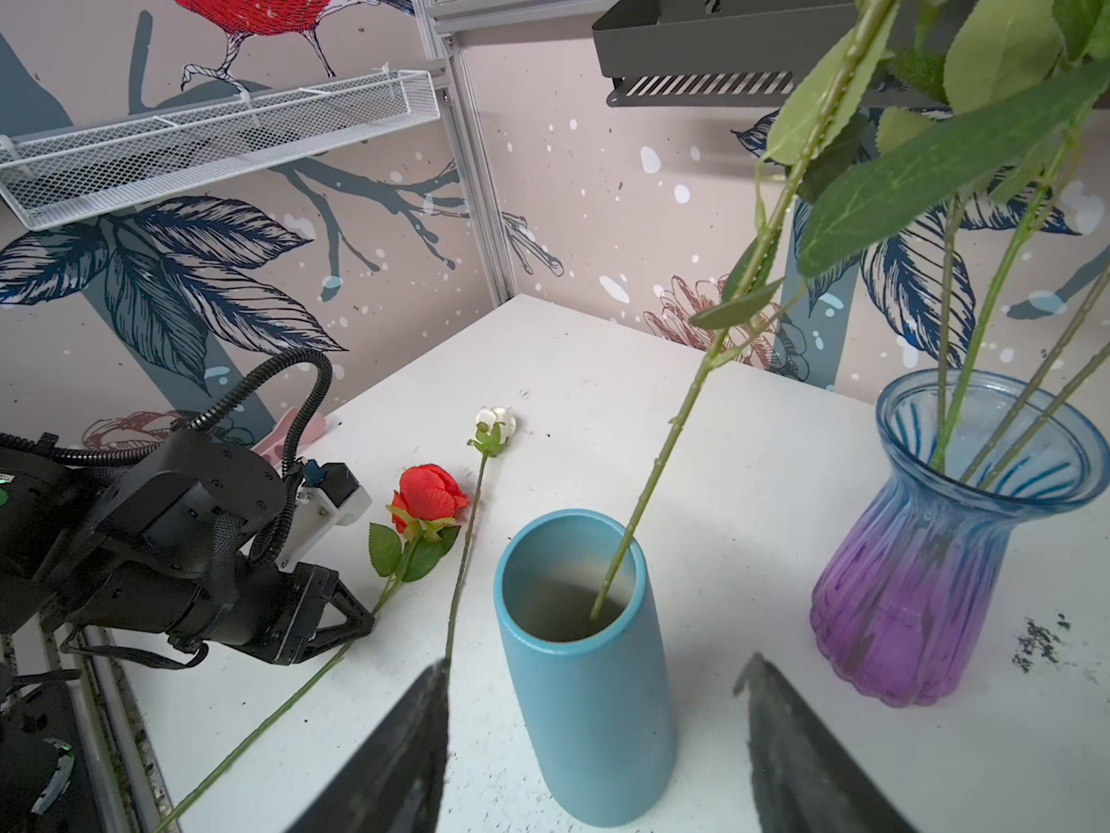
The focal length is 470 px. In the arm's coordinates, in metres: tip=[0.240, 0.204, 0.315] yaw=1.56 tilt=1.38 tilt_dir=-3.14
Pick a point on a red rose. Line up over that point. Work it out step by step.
Red rose: pixel (431, 496)
Going straight down, the gripper lands: below the picture
Gap right in the picture ≈ -0.196 m
Gap up in the picture ≈ 0.297 m
Picture right, in the arm's axes = (cos(yaw), sin(yaw)) = (cos(1.56), sin(1.56)) = (0.011, 1.000)
Picture up, in the arm's axes = (-sin(yaw), cos(yaw)) = (-1.000, 0.011)
Move = gap right × picture right + gap up × picture up = -0.196 × (0.011, 1.000) + 0.297 × (-1.000, 0.011) = (-0.299, -0.193) m
New position = tip + move = (0.240, 0.204) + (-0.299, -0.193) = (-0.059, 0.011) m
Distance to move = √((-0.299)² + (-0.193)²) = 0.356 m
Lined up to begin with (within 0.02 m)? 0.356 ≥ 0.02, so no
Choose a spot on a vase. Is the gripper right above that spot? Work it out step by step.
Vase: pixel (904, 587)
Going straight down, the gripper lands: below the picture
Gap right in the picture ≈ 0.173 m
Gap up in the picture ≈ 0.123 m
Picture right, in the arm's axes = (cos(yaw), sin(yaw)) = (cos(1.56), sin(1.56)) = (0.011, 1.000)
Picture up, in the arm's axes = (-sin(yaw), cos(yaw)) = (-1.000, 0.011)
Move = gap right × picture right + gap up × picture up = 0.173 × (0.011, 1.000) + 0.123 × (-1.000, 0.011) = (-0.121, 0.174) m
New position = tip + move = (0.240, 0.204) + (-0.121, 0.174) = (0.119, 0.378) m
Distance to move = √((-0.121)² + 0.174²) = 0.212 m
Lined up (within 0.02 m)? 0.212 ≥ 0.02, so no
